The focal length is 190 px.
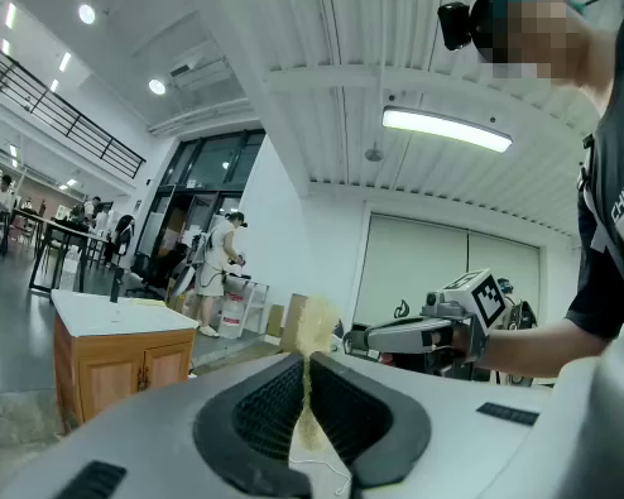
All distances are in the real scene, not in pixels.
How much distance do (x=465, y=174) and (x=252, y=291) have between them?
3.234 m

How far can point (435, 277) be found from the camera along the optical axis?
2.715m

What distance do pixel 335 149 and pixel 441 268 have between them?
2418 millimetres

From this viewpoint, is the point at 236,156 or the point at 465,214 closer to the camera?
the point at 465,214

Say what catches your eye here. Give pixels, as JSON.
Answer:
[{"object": "sponge", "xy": [312, 329]}]

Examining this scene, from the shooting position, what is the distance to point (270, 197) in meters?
3.431

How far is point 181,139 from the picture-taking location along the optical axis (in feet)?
16.174

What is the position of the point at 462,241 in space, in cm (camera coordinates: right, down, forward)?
(255.8, -15.5, 276.9)

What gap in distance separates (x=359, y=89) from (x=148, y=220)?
595.6 centimetres

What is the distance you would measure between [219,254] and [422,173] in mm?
2897

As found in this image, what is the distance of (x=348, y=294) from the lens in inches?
108.91

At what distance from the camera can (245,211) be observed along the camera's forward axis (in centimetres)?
343.5

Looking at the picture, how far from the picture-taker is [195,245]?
2.153 metres

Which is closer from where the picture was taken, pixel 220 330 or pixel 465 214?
pixel 220 330

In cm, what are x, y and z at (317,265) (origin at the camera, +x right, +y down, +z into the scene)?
(9.0, 25.6, 296.2)

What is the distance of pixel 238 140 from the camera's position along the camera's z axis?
14.816ft

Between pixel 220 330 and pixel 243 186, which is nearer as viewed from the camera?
pixel 220 330

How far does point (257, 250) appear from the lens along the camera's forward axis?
10.479 ft
